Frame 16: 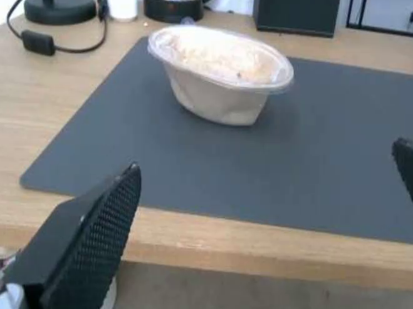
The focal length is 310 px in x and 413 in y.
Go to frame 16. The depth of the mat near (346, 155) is 38 centimeters.
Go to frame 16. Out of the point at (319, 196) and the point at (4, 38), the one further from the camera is the point at (4, 38).
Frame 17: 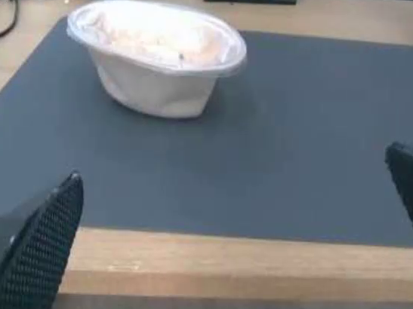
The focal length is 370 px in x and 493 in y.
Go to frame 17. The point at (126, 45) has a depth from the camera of 45 centimeters.
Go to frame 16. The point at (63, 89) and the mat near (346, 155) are 41 centimeters apart.
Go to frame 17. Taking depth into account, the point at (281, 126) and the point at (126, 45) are 20 centimeters apart.
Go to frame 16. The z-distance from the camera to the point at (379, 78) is 57 centimeters.
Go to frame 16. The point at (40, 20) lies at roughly 68 centimeters from the camera.
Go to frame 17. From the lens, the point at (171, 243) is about 29 centimeters away.
